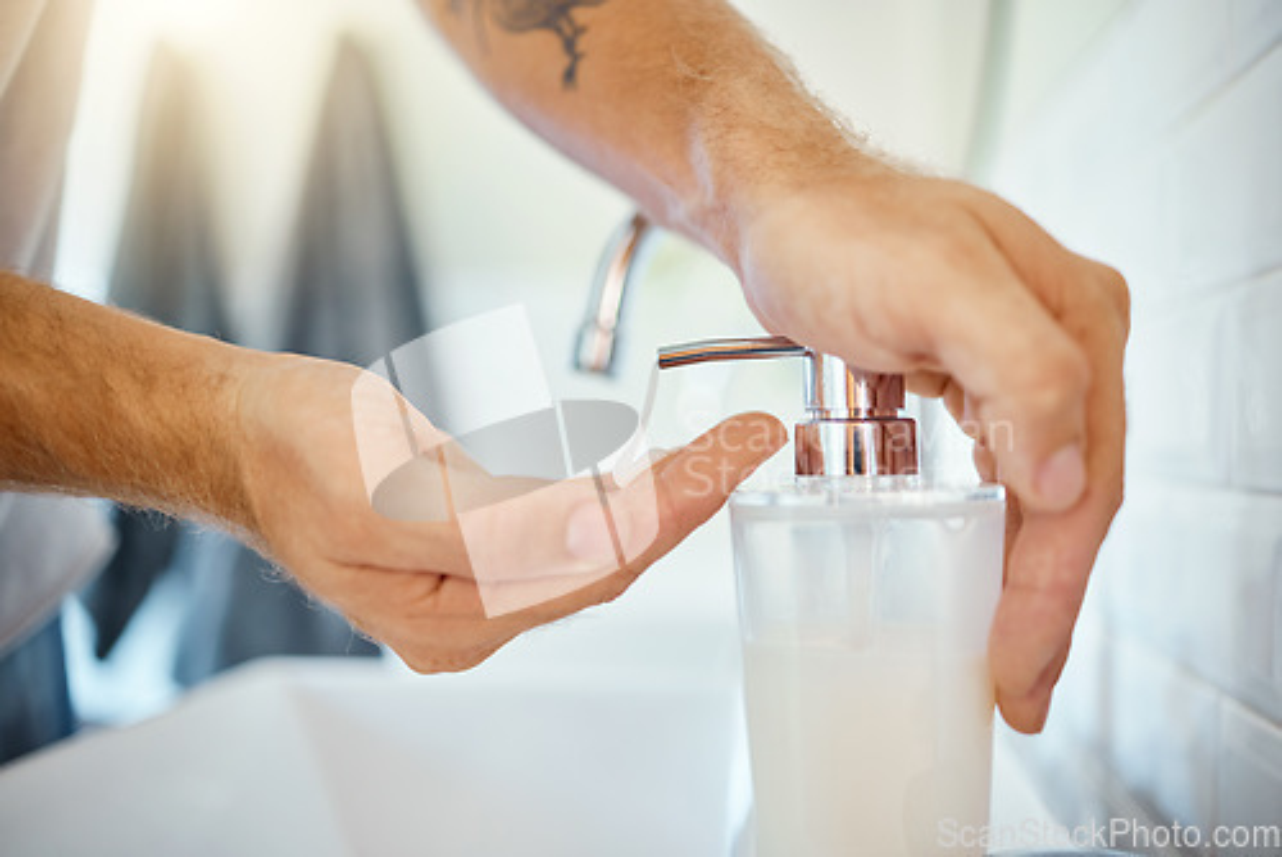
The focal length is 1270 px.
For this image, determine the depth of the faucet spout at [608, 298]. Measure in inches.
20.3 in.
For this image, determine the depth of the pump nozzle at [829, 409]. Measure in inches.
15.8 in.
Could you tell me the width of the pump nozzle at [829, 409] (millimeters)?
37 mm.
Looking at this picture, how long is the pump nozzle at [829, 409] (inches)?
3.3 in.
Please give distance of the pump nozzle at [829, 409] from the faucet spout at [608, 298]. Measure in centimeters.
14.3 cm.
